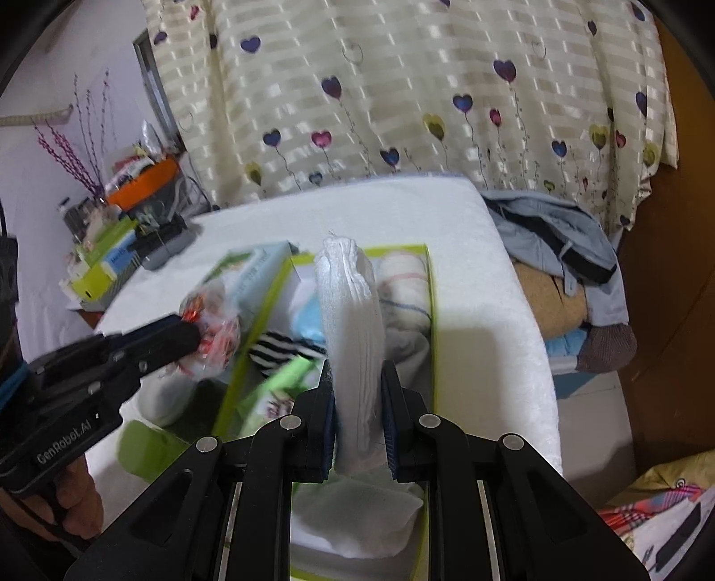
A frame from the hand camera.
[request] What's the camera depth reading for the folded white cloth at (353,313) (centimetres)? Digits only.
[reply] 10.6
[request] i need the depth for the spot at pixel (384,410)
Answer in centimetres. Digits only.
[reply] 9.6
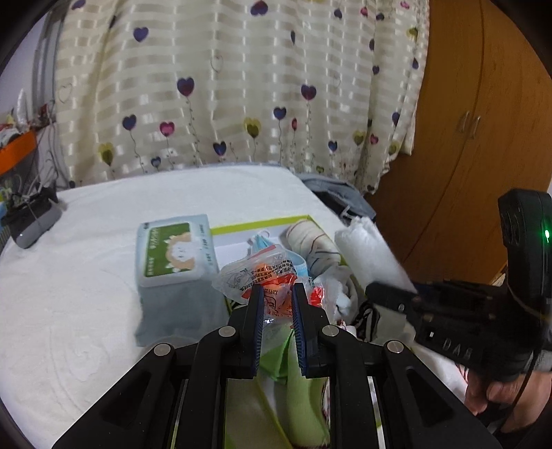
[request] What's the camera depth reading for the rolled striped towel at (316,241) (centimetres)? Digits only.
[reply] 25.3
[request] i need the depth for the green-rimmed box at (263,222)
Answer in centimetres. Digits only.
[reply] 29.3
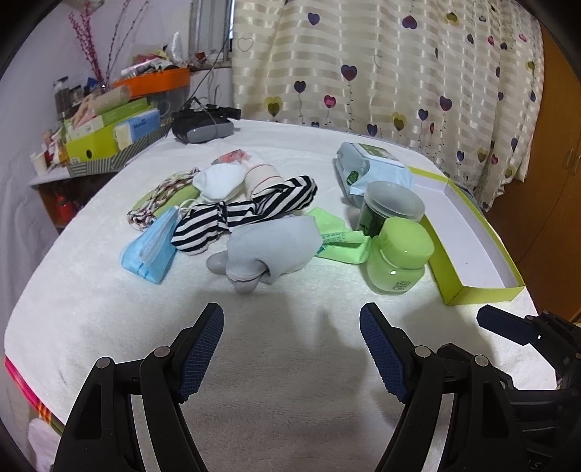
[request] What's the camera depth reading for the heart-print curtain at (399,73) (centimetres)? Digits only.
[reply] 54.5
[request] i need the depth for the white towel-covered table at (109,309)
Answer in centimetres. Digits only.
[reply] 15.3
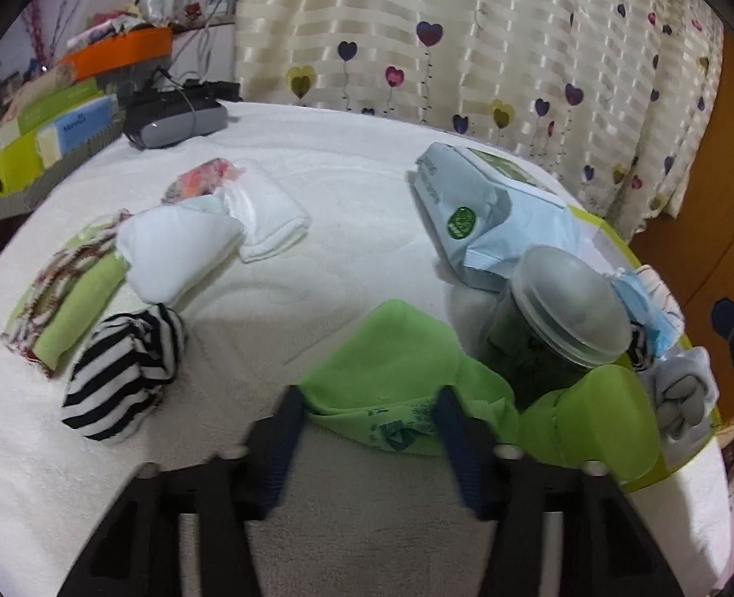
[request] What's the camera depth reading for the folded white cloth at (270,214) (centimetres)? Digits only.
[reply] 17.8
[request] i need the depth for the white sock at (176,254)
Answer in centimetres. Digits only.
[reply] 12.4
